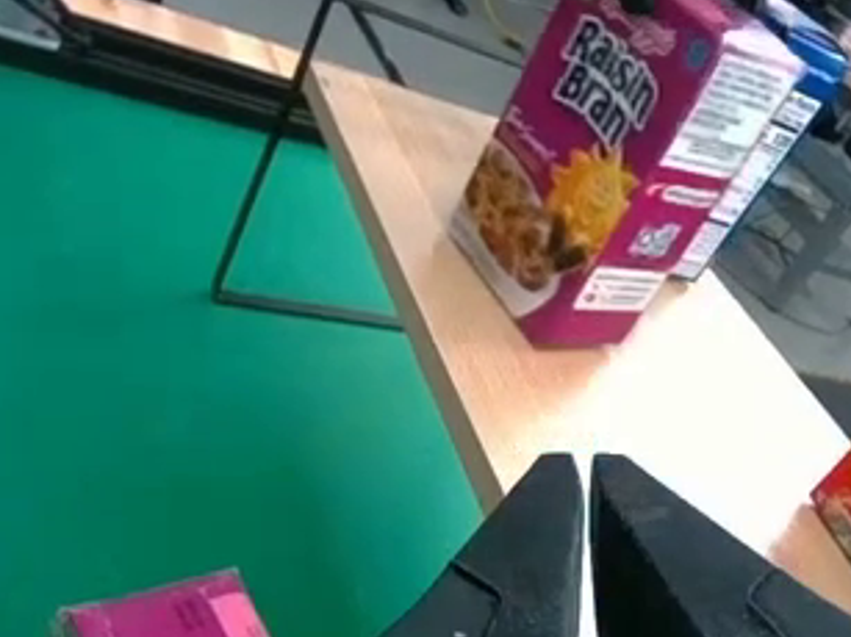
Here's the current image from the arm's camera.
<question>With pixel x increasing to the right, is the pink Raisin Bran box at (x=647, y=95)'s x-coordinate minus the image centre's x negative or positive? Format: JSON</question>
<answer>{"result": "positive"}</answer>
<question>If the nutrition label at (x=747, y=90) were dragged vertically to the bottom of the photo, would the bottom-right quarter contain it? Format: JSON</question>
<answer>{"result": "yes"}</answer>
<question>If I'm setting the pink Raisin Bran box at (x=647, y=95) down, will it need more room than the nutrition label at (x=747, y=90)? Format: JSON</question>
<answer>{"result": "yes"}</answer>
